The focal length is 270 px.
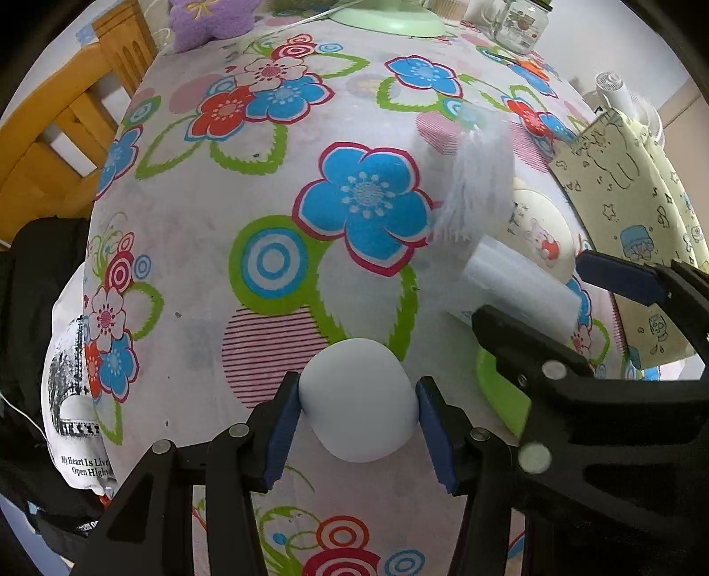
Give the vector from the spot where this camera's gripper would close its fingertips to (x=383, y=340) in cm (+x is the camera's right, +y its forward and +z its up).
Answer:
(1.4, 0.6, 1.9)

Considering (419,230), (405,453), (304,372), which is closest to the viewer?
(304,372)

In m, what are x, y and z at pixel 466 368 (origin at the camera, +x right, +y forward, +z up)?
(0.059, 0.138, -0.032)

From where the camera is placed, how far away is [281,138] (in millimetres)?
155

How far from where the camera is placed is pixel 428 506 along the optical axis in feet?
0.400

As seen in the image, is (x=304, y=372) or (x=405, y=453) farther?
(x=405, y=453)

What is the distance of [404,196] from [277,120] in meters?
0.112

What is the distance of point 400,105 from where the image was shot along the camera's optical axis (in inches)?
6.75

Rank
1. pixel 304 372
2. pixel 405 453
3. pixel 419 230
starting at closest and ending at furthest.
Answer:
pixel 304 372
pixel 405 453
pixel 419 230

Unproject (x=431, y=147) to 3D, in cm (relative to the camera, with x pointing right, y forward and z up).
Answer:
(5.3, 16.4, 11.5)

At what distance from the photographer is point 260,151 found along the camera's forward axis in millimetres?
152

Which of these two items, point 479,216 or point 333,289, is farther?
point 333,289

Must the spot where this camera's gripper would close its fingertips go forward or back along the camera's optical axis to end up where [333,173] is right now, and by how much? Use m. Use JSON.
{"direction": "forward", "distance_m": 0.022}

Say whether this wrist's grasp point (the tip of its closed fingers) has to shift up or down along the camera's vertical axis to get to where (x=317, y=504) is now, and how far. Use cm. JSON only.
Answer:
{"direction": "down", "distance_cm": 6.9}

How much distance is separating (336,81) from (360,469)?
284mm

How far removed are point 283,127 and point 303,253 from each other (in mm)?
104

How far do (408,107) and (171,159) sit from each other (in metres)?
0.189

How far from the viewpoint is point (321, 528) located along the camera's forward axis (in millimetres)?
114

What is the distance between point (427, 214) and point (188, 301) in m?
0.147

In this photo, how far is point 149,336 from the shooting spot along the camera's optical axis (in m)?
0.124

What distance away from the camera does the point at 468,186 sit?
4.51 inches

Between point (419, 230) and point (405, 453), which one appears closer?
point (405, 453)

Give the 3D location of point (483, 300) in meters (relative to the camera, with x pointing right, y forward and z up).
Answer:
(0.053, 0.106, 0.004)

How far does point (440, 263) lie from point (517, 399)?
91mm

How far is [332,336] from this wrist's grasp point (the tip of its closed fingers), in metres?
0.025

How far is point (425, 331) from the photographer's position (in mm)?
140

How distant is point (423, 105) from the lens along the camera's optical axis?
0.174 metres
